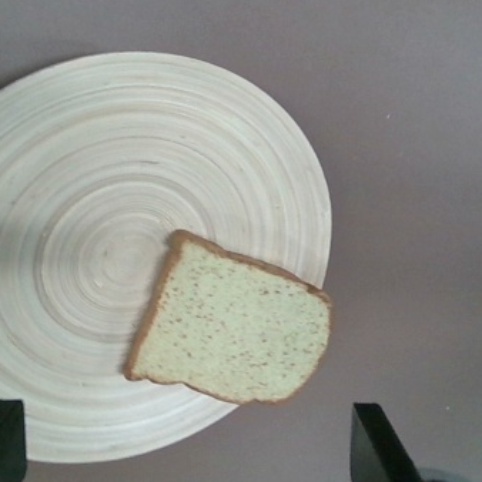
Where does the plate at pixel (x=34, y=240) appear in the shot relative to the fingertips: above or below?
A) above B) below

A

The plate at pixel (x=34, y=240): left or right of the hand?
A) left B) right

A

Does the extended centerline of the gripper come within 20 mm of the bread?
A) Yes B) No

B

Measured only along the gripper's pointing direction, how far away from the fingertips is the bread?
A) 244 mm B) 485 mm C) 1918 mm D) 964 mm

A

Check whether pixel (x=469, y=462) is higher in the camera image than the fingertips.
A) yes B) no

B

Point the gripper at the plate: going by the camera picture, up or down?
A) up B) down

A

